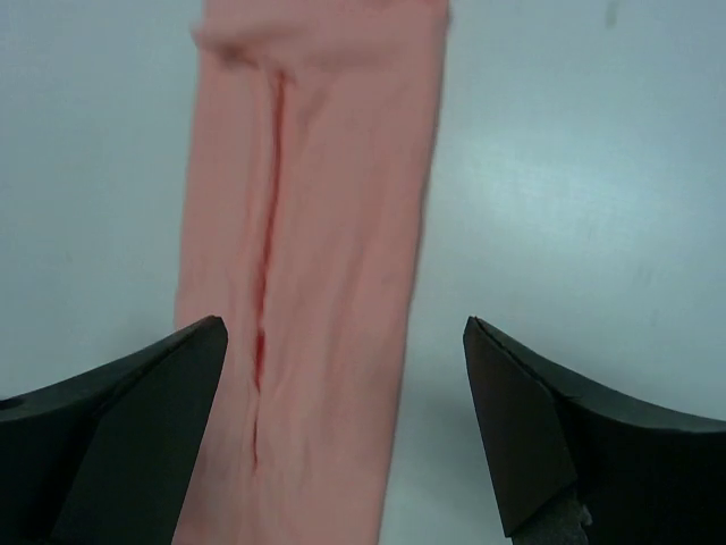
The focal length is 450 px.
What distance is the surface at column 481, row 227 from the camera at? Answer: 0.282 metres
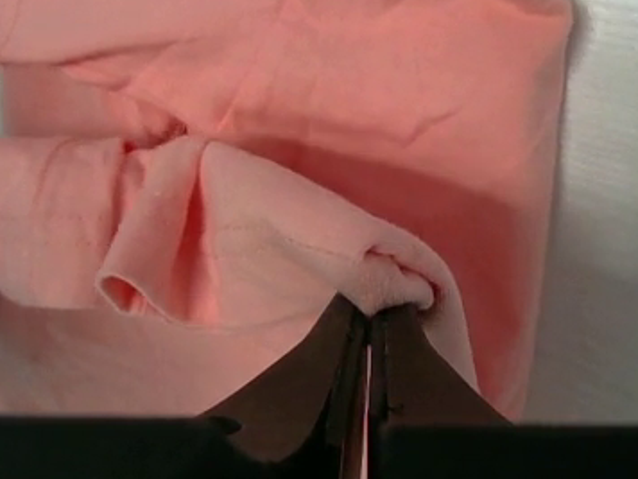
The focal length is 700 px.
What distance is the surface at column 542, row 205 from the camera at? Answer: 0.179 metres
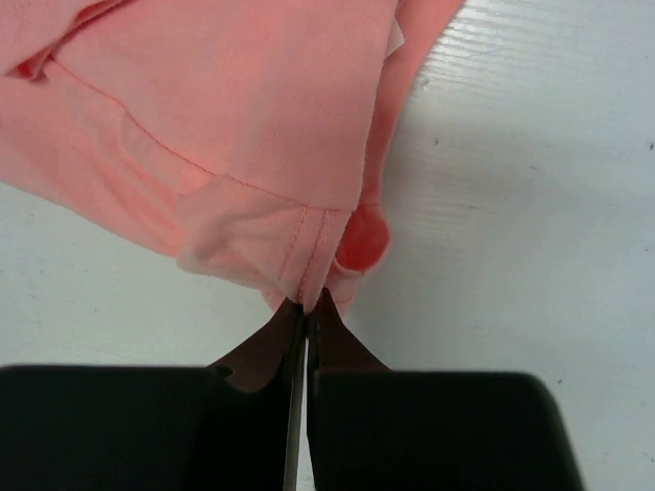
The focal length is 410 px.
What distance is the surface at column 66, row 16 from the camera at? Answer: 0.152 metres
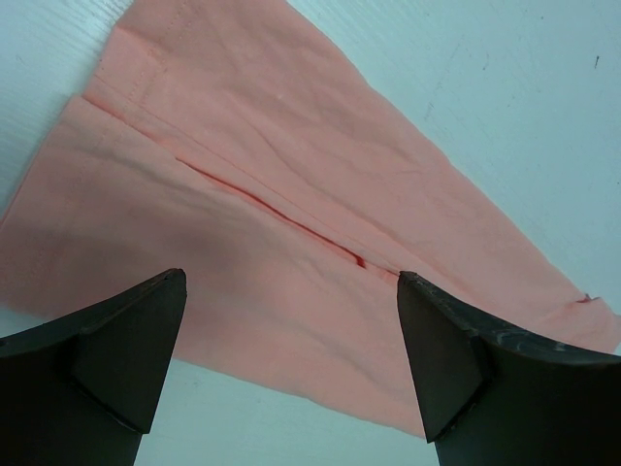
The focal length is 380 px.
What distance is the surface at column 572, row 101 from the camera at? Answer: 0.339 metres
